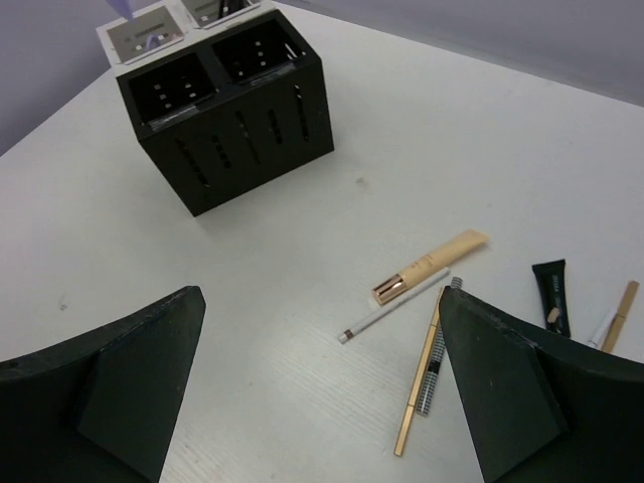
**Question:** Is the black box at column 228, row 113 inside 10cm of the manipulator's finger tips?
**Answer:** No.

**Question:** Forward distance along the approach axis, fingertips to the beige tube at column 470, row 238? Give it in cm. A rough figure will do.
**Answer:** 18cm.

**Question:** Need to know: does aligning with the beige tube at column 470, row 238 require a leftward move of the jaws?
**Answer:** No.

